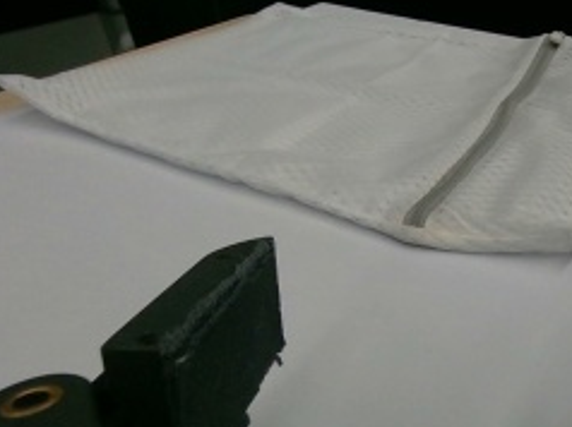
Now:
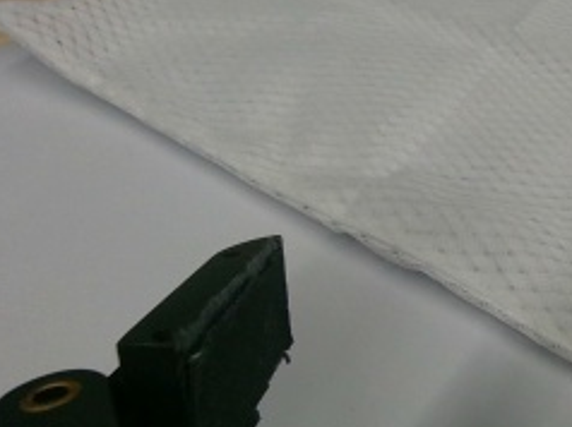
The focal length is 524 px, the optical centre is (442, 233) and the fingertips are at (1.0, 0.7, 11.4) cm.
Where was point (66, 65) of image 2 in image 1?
[50, 108]
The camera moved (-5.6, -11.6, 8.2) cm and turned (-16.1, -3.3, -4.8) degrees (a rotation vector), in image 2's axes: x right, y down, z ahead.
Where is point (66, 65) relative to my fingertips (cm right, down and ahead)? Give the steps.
In image 1: (50, 108)
Lens distortion: small
Corrected for the turn = (50, 108) rotated by (16.1, 3.3, 4.8) degrees = (70, -90)
Shift in y = -90 - 65 = -155 px
Pixels from centre = -90 - 233 = -323 px
Depth = (focal length * move down - pixels from centre * move ahead) / shift = (524 * (-11.6) - (-323) * 8.2) / (-155) = (-6078.4 - (-2648.6)) / (-155) = -3429.8 / (-155) = 22.1 cm
Right of the camera: about -16.1 cm
Down from the camera: about -7.2 cm
From the fingertips = (right, down, depth) - fingertips = (-16.1, -7.2, 22.1) - (1.0, 0.7, 11.4) = (-17.1, -7.9, 10.7) cm
Would closing now pinch that exact spot? no
